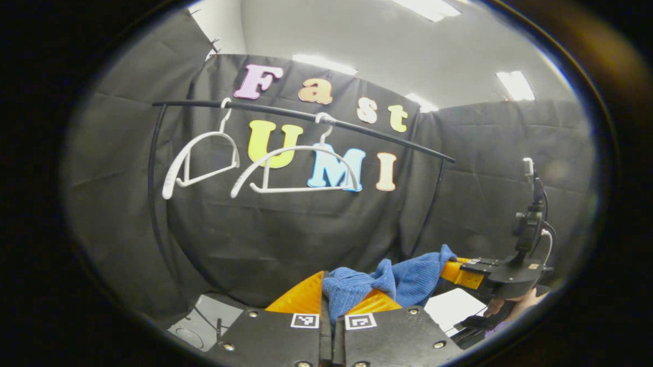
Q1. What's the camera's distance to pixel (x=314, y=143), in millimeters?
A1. 1112 millimeters

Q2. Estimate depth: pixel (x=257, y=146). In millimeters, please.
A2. 1003 millimeters

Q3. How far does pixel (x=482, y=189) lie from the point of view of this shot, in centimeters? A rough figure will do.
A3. 85 centimeters

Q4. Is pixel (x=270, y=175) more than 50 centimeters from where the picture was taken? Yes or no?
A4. yes

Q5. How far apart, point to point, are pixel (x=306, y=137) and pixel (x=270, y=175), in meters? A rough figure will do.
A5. 0.36 meters

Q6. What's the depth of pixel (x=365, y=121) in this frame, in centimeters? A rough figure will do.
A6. 122 centimeters

